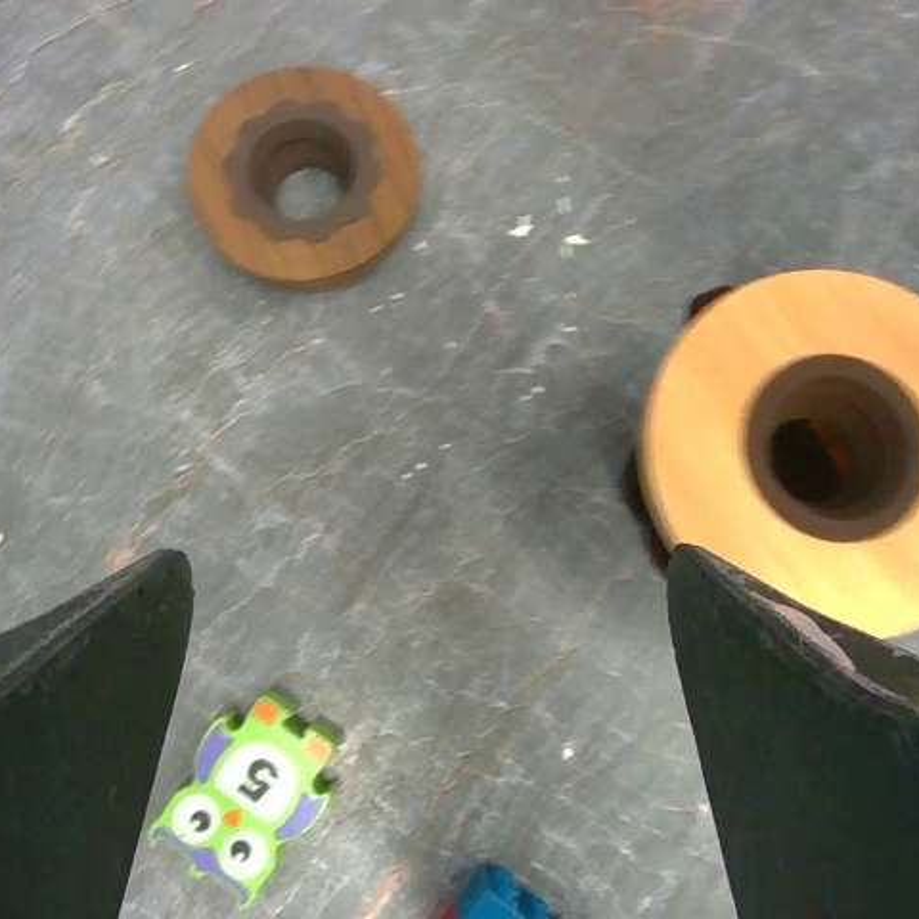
<question>What would you say the width of the round wooden collar at pixel (301,119) is (centimetres)? Round it.</question>
<answer>About 10 centimeters</answer>
<question>Looking at this photo, what's the depth of the round wooden collar at pixel (301,119) (centimetres)? Round it.</question>
<answer>About 36 centimeters</answer>
